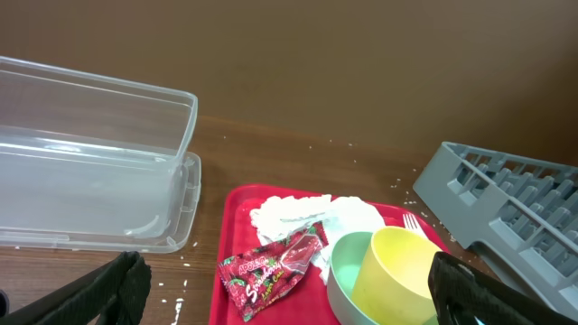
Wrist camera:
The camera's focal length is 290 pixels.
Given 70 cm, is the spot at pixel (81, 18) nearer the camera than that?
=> Yes
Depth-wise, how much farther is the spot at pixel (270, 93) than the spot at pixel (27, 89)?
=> Approximately 23.6 cm
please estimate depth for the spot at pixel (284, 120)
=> Approximately 63.5 cm
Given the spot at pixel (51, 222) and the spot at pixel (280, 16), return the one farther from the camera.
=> The spot at pixel (280, 16)
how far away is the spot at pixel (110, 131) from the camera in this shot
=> Approximately 40.9 cm
